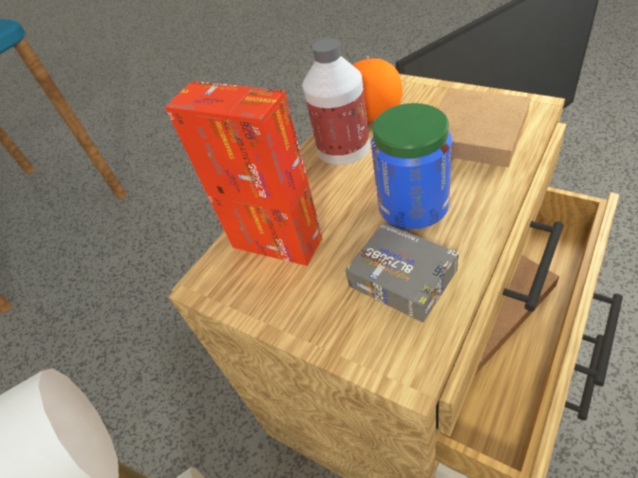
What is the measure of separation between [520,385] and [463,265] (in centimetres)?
20.7

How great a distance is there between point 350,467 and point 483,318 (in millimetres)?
335

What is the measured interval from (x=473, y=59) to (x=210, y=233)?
0.693 metres

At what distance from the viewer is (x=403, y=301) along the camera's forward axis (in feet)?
1.372

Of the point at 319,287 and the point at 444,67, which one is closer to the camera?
the point at 319,287

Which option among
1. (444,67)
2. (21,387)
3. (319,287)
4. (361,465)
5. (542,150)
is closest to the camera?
(21,387)

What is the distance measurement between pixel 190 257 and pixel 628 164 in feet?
3.387

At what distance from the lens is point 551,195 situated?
0.680 meters

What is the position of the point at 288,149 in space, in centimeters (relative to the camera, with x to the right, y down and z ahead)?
(-2.6, -7.7, 40.8)

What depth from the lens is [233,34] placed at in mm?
1881

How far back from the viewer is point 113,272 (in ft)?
3.651

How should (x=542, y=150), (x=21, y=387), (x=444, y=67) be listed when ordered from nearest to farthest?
(x=21, y=387) < (x=542, y=150) < (x=444, y=67)

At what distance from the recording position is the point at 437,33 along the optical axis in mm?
1614

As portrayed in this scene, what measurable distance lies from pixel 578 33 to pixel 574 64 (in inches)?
3.02

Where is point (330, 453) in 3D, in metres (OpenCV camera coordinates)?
(0.017, 0.295, 0.648)

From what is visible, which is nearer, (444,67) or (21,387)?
(21,387)

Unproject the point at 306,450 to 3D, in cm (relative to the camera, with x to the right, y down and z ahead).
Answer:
(-1.9, 32.1, 71.9)

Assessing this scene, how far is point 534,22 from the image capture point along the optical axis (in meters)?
0.843

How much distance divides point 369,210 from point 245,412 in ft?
1.581

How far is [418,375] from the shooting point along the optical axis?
1.286ft

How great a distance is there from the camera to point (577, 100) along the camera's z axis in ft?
4.066

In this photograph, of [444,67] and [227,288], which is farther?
[444,67]

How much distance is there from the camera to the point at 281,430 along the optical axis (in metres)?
0.704
